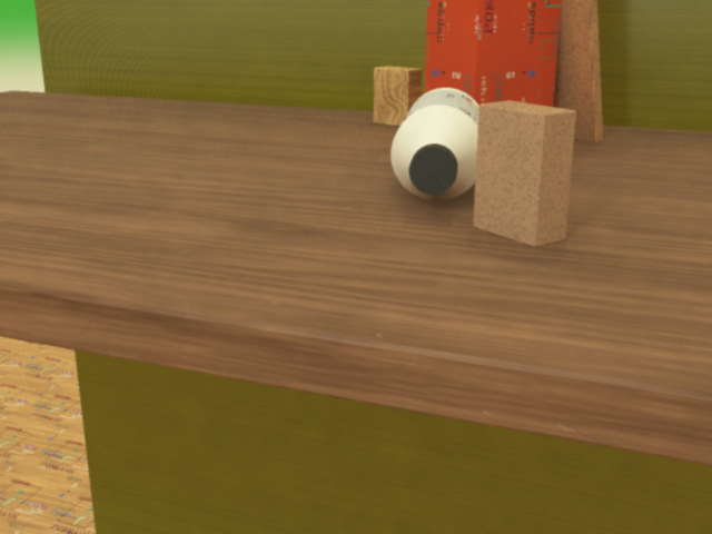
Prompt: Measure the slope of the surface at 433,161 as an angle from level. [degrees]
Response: 90 degrees

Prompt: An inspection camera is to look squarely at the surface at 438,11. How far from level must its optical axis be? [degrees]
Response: 0 degrees

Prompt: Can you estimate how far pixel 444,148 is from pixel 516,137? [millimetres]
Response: 60 millimeters

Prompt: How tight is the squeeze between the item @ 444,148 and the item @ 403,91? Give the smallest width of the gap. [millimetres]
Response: 187 millimeters

